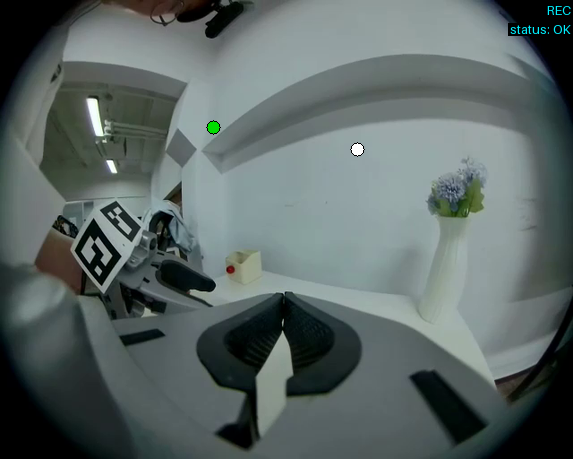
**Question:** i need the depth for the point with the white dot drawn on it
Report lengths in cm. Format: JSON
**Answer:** {"value_cm": 41.8}

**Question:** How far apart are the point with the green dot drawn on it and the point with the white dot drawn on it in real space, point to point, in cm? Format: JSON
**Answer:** {"value_cm": 81.0}

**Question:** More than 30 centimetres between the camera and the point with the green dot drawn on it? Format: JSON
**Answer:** {"value": true}

